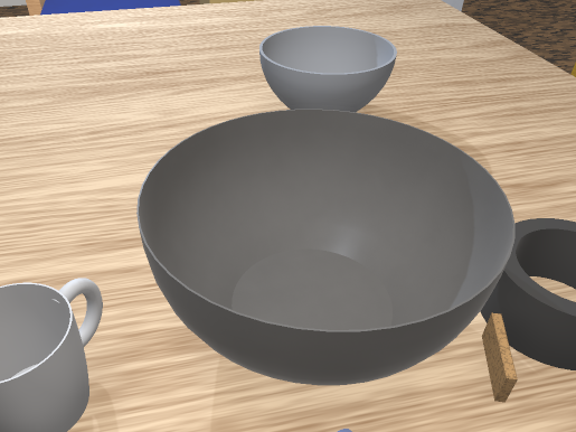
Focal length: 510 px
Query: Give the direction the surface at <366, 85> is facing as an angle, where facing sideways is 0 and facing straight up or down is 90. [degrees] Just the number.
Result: 12
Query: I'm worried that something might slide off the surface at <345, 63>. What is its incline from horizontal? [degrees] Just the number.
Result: 60
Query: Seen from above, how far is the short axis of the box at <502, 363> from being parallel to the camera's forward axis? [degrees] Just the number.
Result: 82
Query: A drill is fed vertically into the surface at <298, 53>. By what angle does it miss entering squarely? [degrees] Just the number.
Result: 68
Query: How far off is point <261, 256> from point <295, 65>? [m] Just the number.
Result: 0.34
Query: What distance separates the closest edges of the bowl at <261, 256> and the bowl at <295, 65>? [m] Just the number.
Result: 0.14
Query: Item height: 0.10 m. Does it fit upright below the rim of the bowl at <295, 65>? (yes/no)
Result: No.
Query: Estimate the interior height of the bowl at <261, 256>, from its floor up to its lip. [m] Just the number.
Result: 0.10
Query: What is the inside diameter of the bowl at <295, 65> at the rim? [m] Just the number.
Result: 0.15
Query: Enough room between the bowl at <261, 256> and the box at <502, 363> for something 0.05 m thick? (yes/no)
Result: No.
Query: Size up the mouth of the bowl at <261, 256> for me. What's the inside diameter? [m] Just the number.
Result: 0.22
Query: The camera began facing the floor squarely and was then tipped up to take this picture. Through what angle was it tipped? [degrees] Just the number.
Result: 53
